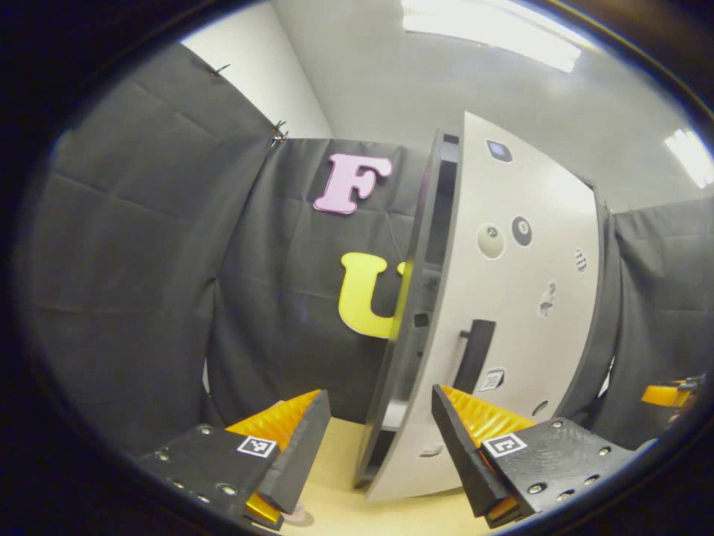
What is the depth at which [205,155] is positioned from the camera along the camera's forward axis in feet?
2.240

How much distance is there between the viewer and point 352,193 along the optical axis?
3.054 ft

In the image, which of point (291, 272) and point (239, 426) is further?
point (291, 272)

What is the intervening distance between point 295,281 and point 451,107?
2120 millimetres

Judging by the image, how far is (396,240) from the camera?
862 mm

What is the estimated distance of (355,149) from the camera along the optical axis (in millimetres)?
979

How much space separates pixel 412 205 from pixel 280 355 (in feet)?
2.761

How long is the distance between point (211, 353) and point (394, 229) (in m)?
0.971

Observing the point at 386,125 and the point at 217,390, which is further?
the point at 386,125

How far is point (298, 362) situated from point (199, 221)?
70.8 cm

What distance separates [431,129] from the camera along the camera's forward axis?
6.417ft

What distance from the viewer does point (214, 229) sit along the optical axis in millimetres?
813

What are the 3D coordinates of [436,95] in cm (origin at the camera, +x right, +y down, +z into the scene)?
(64.0, -172.4, 146.1)

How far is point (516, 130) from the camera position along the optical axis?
1.461 meters

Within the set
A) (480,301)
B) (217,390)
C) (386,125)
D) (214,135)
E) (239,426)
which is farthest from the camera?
(386,125)

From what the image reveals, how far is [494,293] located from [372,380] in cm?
64.9

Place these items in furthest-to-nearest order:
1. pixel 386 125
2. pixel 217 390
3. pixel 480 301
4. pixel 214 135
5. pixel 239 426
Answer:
pixel 386 125 > pixel 217 390 > pixel 214 135 > pixel 480 301 > pixel 239 426

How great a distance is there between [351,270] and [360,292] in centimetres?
9.3

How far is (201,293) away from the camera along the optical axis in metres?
0.786

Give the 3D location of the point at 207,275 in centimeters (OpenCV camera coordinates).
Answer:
(-59.8, 2.9, 80.8)

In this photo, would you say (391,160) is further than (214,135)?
Yes

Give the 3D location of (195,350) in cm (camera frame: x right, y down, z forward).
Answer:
(-64.8, 35.7, 72.2)

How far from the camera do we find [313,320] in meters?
0.825
